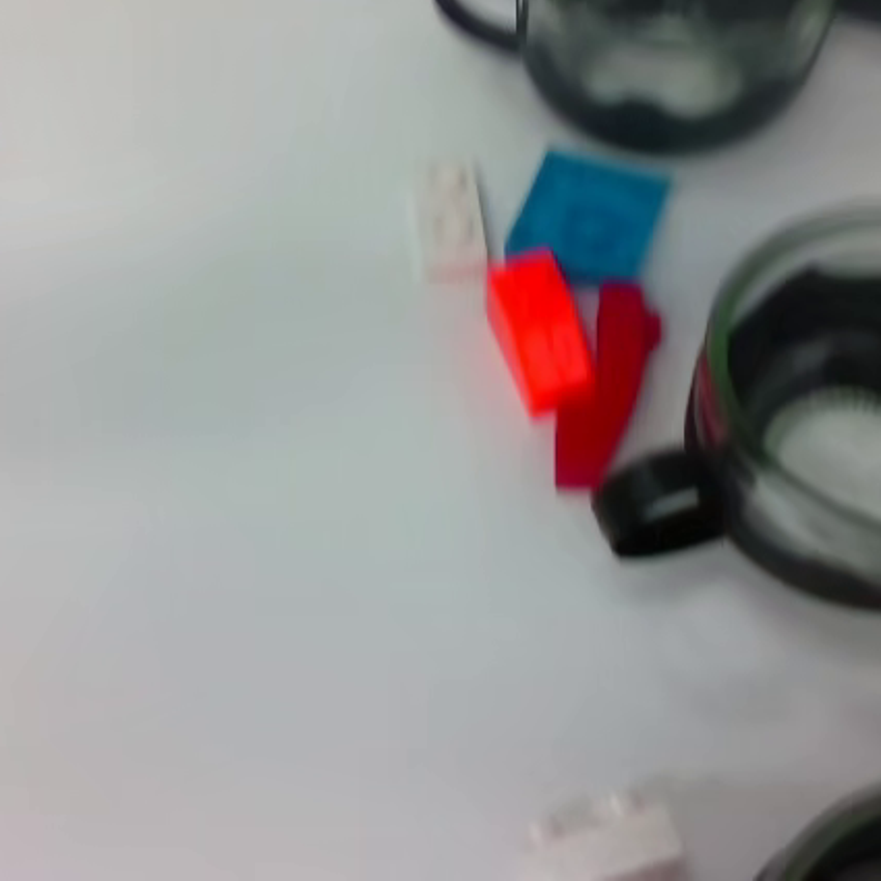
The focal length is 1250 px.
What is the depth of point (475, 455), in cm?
27.8
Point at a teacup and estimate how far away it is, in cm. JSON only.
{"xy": [867, 436], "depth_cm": 27.4}
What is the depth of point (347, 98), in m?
0.334
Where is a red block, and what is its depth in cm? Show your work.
Pixel: (540, 332)
Endpoints: (500, 346), (578, 317)
Span in the image = √((578 - 500)² + (346 - 317)²) = 83 px
True span ≈ 1.8 cm
Depth = focal length · true span / span in the image = 1250 · 1.8 / 83 = 27.1 cm
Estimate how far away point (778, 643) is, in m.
0.252
